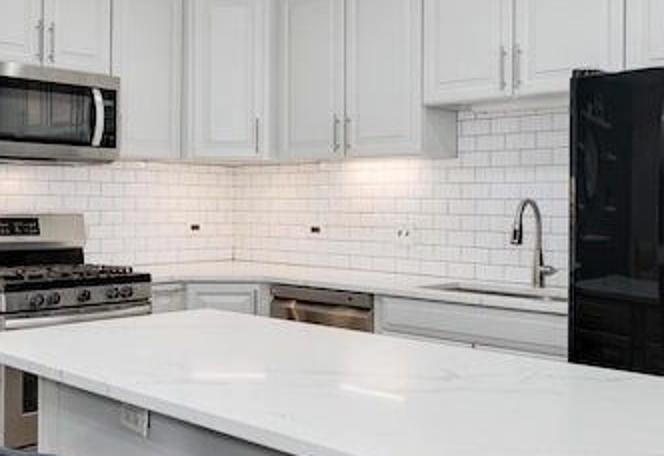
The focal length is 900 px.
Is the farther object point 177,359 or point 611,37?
point 611,37

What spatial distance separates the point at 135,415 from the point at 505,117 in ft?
8.50

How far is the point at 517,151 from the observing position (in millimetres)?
4093

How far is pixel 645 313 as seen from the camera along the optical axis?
284 centimetres

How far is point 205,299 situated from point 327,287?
670 mm

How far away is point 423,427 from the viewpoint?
1507mm

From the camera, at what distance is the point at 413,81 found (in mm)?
4084

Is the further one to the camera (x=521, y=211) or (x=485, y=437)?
(x=521, y=211)

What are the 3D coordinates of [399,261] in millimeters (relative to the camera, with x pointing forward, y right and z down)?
(4549, 331, 165)

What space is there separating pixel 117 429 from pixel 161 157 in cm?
256

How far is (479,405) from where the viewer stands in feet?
5.49

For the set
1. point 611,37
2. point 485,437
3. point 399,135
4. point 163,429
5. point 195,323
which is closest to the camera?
point 485,437

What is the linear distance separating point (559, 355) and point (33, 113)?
2.43 m

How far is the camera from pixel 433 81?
402 centimetres

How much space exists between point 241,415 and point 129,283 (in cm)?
254

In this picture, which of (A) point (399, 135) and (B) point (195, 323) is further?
(A) point (399, 135)

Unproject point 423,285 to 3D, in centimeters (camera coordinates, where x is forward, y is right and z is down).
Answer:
(407, 40, 25)

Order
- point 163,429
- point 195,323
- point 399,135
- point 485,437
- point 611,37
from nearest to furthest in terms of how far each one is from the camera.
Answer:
point 485,437 < point 163,429 < point 195,323 < point 611,37 < point 399,135

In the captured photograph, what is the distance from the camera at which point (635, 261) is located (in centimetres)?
287

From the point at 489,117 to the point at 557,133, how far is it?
0.35 metres

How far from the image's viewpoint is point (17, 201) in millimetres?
4209

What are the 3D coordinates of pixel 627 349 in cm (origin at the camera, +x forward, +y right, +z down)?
(289, 91, 38)

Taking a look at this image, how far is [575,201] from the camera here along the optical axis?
3.04 m
